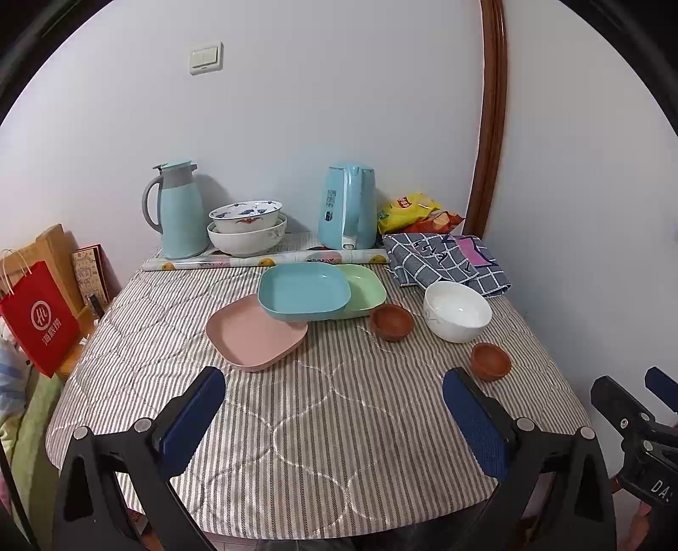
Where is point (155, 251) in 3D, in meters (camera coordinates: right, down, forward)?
(-0.510, -0.123, 0.606)

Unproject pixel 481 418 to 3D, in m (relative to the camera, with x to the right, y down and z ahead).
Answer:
(0.052, 0.043, 0.074)

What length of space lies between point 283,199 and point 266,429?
0.58 m

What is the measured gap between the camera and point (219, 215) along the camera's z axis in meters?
0.59

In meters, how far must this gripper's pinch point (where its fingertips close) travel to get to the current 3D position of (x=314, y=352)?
0.25

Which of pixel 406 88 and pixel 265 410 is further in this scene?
pixel 406 88

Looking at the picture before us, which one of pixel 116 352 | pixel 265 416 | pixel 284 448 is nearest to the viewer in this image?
pixel 284 448

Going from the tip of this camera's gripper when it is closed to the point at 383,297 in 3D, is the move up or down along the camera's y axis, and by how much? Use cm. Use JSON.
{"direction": "up", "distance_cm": 3.0}

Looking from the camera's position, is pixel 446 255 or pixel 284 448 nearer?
pixel 284 448

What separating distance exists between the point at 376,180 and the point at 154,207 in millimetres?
648

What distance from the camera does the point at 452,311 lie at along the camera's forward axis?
43.2 centimetres

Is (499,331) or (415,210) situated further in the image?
(415,210)

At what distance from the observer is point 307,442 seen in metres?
0.26

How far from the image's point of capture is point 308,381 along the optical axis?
332 mm

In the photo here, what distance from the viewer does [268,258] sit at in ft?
1.80

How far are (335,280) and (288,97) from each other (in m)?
0.49

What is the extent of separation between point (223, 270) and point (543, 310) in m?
0.79

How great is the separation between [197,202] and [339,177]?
349 millimetres

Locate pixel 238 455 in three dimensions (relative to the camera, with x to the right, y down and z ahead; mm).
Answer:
(-109, 181, 240)

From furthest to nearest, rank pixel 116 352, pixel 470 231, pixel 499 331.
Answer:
pixel 470 231
pixel 499 331
pixel 116 352

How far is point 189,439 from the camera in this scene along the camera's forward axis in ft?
0.23

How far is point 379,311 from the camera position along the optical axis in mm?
420

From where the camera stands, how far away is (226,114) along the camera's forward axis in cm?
50.6

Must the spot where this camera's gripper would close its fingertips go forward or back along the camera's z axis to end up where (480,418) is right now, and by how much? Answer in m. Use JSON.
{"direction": "back", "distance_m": 0.056}

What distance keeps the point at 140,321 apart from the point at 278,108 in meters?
0.58

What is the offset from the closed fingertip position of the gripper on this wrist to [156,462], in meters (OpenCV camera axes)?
(-0.052, 0.014, -0.080)

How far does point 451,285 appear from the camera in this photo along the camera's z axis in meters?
0.44
